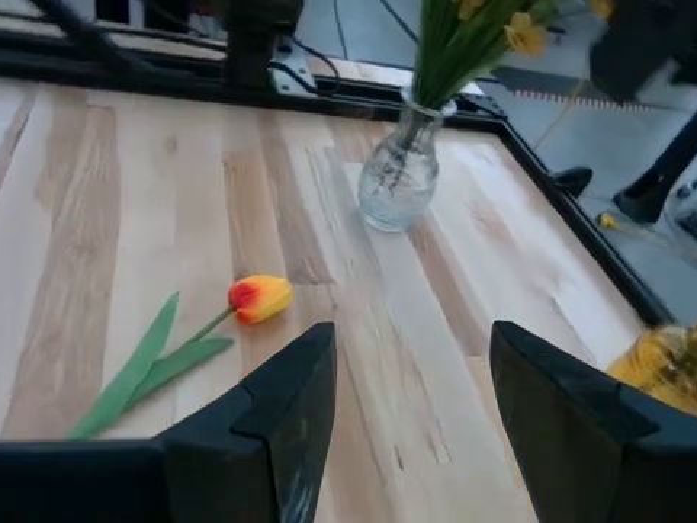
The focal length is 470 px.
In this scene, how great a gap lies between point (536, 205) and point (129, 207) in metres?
0.464

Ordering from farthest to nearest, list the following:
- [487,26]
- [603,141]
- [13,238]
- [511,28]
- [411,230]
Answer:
[603,141] → [411,230] → [13,238] → [487,26] → [511,28]

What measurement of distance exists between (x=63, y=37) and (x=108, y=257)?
358mm

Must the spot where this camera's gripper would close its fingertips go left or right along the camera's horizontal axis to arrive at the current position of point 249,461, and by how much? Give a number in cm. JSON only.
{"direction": "left", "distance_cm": 2.7}

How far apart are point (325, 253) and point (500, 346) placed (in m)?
0.345

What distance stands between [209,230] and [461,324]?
238 millimetres

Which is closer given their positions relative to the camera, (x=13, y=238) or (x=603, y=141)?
(x=13, y=238)

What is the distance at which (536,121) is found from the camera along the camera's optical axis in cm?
298.6

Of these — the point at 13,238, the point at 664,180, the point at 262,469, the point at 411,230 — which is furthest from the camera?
the point at 664,180

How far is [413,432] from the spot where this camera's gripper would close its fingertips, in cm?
24.2

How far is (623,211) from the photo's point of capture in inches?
95.75

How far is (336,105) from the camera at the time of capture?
0.626 m

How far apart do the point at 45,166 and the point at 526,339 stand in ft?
1.547

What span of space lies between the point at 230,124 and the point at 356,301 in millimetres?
288

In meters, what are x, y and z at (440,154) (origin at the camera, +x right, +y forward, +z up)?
(0.125, 0.625, 0.143)

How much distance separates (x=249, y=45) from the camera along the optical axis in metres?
0.552

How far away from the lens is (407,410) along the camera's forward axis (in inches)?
13.30

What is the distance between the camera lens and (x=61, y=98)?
51.7 cm

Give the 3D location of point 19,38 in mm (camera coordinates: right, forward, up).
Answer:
(-368, 540, 249)

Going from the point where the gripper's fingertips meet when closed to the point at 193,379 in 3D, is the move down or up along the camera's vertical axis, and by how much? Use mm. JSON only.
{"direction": "down", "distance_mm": 61}

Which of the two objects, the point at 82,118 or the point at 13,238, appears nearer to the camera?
the point at 13,238

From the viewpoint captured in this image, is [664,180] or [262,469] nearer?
[262,469]

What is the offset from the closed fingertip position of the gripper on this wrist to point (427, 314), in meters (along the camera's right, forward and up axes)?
(0.054, 0.301, -0.028)

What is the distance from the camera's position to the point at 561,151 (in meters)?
2.750

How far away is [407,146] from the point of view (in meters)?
0.431

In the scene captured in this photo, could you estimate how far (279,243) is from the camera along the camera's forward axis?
17.02 inches

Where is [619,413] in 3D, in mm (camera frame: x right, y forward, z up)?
(37, 62, -21)
